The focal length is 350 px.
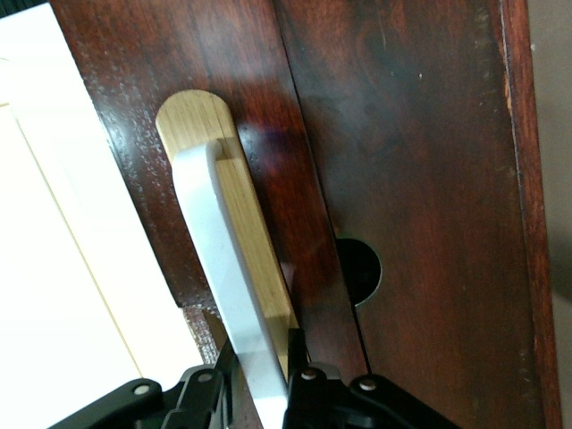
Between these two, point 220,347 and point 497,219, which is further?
point 220,347

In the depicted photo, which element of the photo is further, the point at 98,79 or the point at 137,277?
the point at 137,277

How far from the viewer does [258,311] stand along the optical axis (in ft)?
0.413

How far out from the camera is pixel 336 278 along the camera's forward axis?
19.1 cm

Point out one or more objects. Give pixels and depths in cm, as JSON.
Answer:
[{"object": "pale wood strip", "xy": [192, 112], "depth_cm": 13.4}]

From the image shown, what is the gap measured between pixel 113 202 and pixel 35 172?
0.041 metres

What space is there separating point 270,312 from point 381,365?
95 millimetres

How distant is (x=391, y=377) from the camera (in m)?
0.211

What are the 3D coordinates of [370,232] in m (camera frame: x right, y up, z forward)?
(0.043, -0.007, 0.184)

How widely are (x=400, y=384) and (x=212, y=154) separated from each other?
182mm

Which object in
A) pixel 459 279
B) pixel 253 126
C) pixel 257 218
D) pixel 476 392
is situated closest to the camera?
pixel 257 218

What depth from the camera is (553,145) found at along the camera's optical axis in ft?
0.538

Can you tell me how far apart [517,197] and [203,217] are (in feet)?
0.529

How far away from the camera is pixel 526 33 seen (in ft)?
0.518

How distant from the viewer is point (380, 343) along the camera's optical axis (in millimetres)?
204

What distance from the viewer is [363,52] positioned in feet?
0.522

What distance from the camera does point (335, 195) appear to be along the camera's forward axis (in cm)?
17.9

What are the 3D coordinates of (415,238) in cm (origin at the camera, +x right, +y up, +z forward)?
(6.8, -1.0, 18.5)
